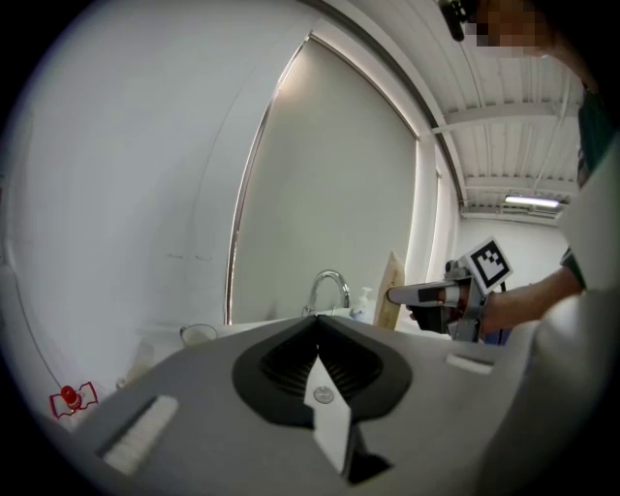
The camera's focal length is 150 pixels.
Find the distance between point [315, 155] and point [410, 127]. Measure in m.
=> The distance is about 1.543 meters.
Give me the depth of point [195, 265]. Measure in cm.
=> 30.6 centimeters from the camera.
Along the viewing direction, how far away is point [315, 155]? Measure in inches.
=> 24.5 inches, roughly.
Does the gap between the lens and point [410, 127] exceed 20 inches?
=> Yes
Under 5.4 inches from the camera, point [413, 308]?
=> No
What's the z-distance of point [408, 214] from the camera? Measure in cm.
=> Around 124.8 centimeters.
